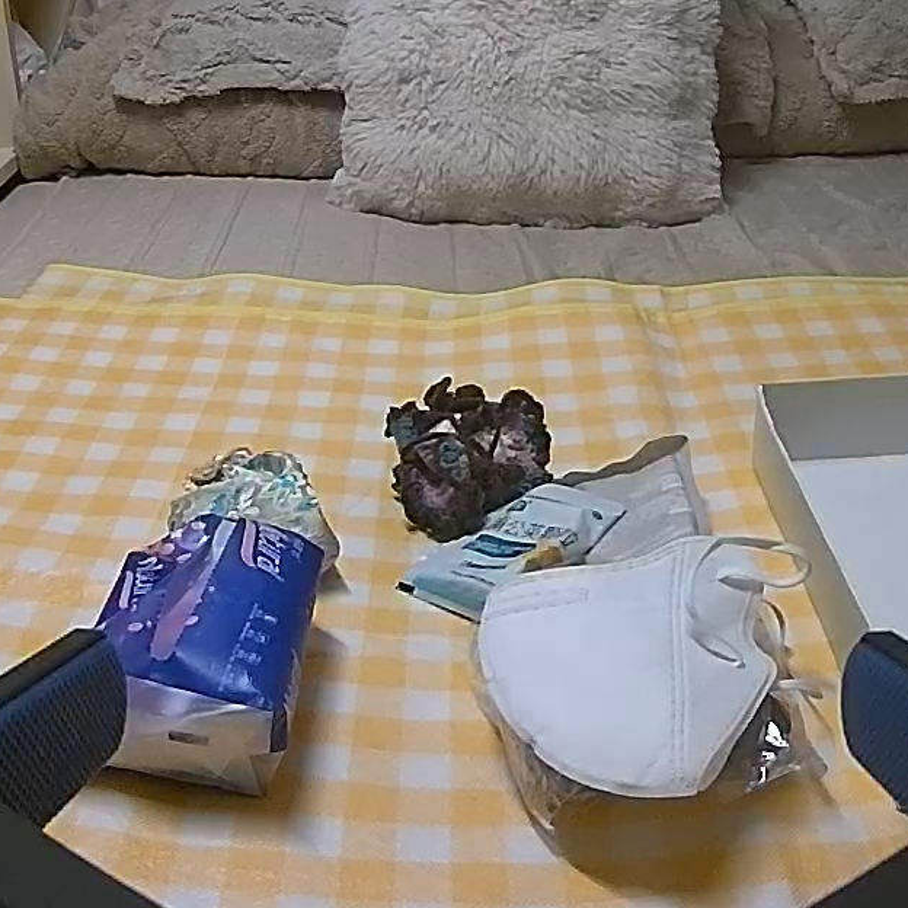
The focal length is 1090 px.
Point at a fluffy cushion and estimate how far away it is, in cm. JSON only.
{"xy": [528, 37], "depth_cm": 93.5}
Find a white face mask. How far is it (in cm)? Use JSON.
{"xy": [619, 674], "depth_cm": 38.0}
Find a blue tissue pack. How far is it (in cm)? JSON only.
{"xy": [216, 627], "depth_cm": 38.2}
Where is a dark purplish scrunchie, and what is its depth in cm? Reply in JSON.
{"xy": [463, 453], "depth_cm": 55.7}
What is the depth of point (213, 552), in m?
0.421
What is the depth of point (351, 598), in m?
0.503
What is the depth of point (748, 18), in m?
1.120
